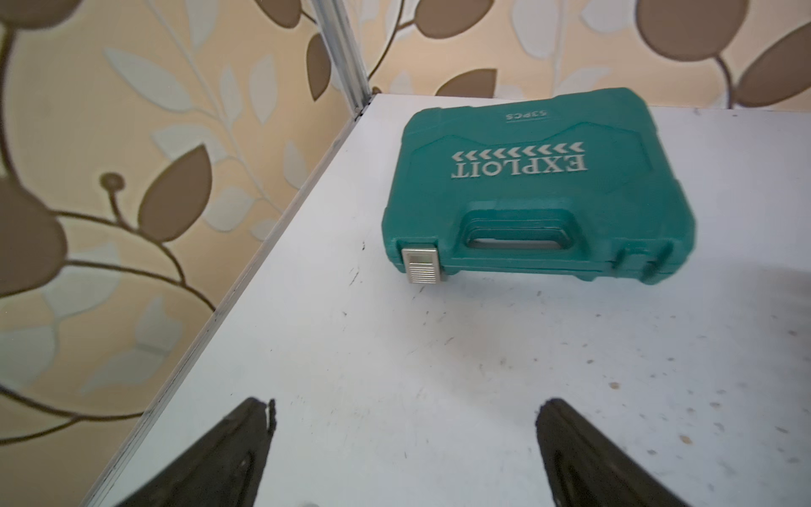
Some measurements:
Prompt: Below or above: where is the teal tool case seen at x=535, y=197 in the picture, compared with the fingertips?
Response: Above

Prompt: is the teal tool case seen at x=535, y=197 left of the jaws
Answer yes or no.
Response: No

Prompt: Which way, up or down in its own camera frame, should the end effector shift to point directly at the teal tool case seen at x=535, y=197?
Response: up

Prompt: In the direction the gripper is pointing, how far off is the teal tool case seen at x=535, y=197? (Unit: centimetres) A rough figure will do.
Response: 17

